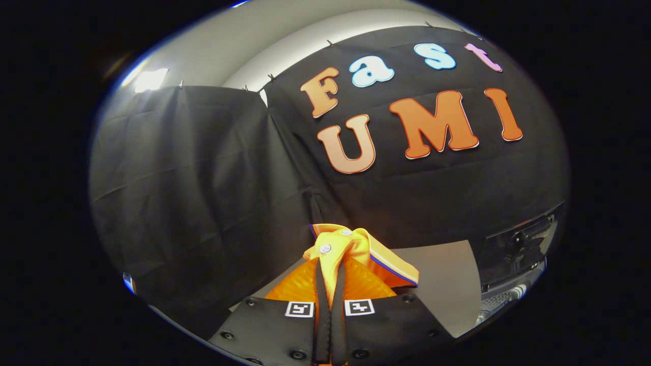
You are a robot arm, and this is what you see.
Q: Of the two, the spot at pixel (303, 217) and the spot at pixel (229, 196), which is closest to the camera? Answer in JSON.
A: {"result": "spot at pixel (229, 196)"}
Q: What's the distance to the spot at pixel (466, 168) from the camera position? [metres] Answer in JSON.
A: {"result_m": 0.581}
Q: Find the depth of the spot at pixel (204, 146). [metres] Answer in JSON.
A: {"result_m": 0.708}
Q: I wonder if the spot at pixel (420, 243) is further away from the camera than the spot at pixel (376, 68). Answer in JSON.
A: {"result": true}
Q: Give me the depth of the spot at pixel (391, 212). [metres] Answer in JSON.
A: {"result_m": 0.918}
Q: How far apart, point to point, are the spot at pixel (376, 68) and the spot at pixel (229, 196)? [metres] Answer in JSON.
A: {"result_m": 1.142}
Q: how far away is the spot at pixel (303, 217) from the spot at pixel (391, 212)
[metres] Answer in JSON.
A: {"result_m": 0.571}
